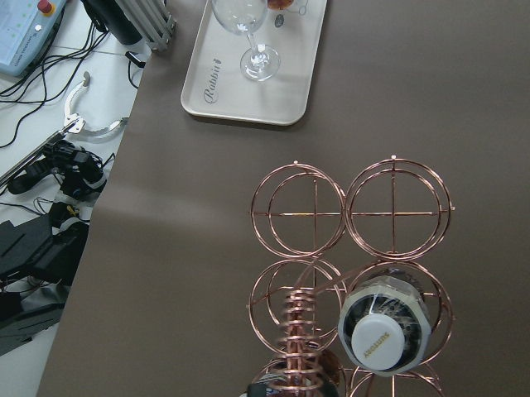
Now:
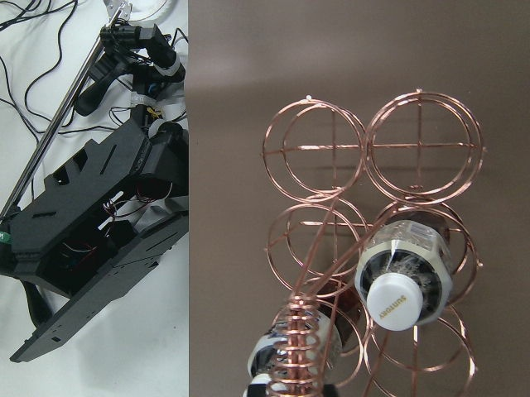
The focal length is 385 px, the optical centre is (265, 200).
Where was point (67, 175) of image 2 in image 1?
out of view
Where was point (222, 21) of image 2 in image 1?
[138, 166]
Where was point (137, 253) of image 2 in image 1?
[8, 331]
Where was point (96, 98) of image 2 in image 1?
[30, 183]
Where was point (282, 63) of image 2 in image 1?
[172, 210]
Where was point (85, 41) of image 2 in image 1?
[38, 136]
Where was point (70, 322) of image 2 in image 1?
out of view
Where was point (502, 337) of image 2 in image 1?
out of view
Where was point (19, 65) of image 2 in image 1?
out of view
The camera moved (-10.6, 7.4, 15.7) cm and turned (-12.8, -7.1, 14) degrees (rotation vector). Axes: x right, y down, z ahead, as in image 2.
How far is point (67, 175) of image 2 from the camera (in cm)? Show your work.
Match in image 1: out of view, so can't triangulate
Depth by eye ≈ 59.3 cm
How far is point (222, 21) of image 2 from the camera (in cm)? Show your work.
Match in image 1: (138, 166)
Lens distortion: small
Without the rotation = (138, 166) rotated by (12.8, 7.1, -14) degrees = (170, 106)
Parallax in y = 106 − 21 = 85 px
Pixels from centre = 106 − 200 = -94 px
Depth = (focal length × move down − pixels from centre × move ahead) ÷ parallax = (385 × 7.4 − (-94) × 15.7) ÷ 85 = (2849 − (-1475.8)) ÷ 85 = 4324.8 ÷ 85 = 50.9 cm
